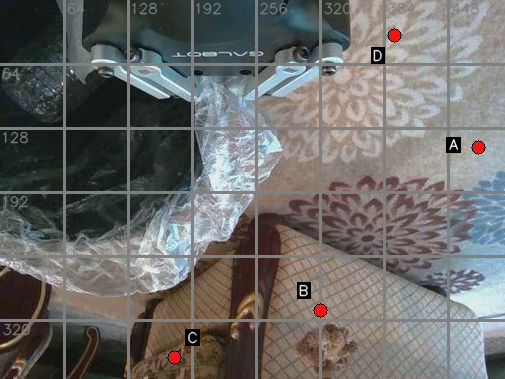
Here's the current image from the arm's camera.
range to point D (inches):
21.1
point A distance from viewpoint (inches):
28.2
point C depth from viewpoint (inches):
35.5
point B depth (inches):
31.9
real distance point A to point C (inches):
35.4
